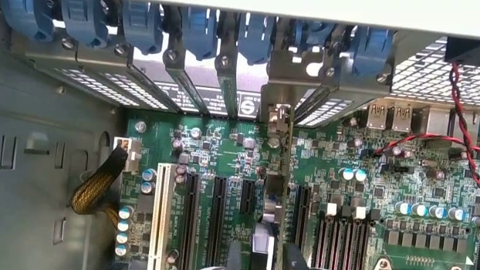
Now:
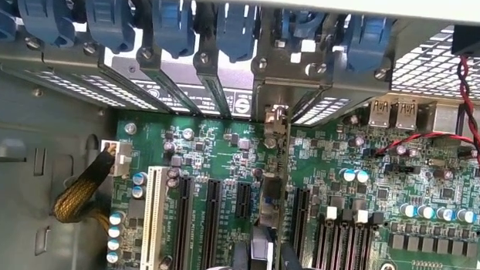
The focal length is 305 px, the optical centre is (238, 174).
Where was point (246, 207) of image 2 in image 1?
[250, 203]
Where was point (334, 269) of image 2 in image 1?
[333, 264]
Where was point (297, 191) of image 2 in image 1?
[299, 189]
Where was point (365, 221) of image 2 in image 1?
[363, 217]
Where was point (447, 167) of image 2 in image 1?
[439, 167]
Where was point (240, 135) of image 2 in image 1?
[245, 135]
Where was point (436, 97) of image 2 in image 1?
[429, 102]
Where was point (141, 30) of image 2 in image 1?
[168, 34]
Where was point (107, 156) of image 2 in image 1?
[121, 152]
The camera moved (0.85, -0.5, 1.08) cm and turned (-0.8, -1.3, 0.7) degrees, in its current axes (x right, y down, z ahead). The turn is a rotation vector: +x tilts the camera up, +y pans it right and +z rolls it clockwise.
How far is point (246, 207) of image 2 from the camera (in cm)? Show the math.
In image 1: (250, 203)
Lens distortion: small
Corrected for the turn = (250, 203) rotated by (0.8, 1.3, -0.7) degrees = (257, 199)
Shift in x = 257 - 246 = 11 px
Pixels from centre = 257 - 238 = 19 px
Depth = (focal length * move right - pixels from centre * move ahead) / shift = (305 * 0.85 - 19 * 1.08) / 11 = (259.25 - 20.52) / 11 = 238.73 / 11 = 21.7 cm
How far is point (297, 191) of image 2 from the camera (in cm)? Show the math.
In image 1: (299, 189)
Lens distortion: small
Corrected for the turn = (299, 189) rotated by (0.8, 1.3, -0.7) degrees = (306, 184)
Shift in x = 306 - 297 = 9 px, too small to triangulate
Estimated depth: about 21.1 cm
